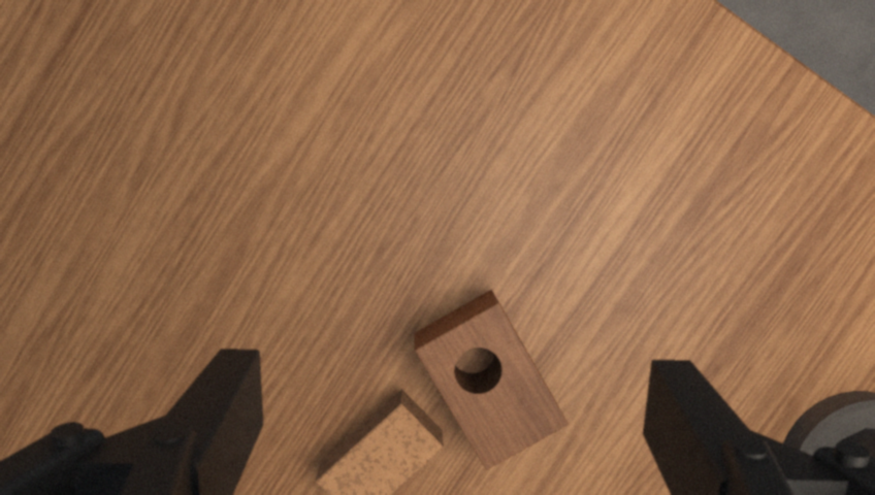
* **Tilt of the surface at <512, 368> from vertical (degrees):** 90°
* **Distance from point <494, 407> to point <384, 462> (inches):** 2.7 in
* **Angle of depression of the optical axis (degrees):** 82°
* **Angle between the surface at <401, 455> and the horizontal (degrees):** 0°
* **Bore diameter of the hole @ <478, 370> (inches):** 1.0 in
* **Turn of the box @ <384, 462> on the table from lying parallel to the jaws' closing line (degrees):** 44°
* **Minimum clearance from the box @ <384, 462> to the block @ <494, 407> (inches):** 0.6 in
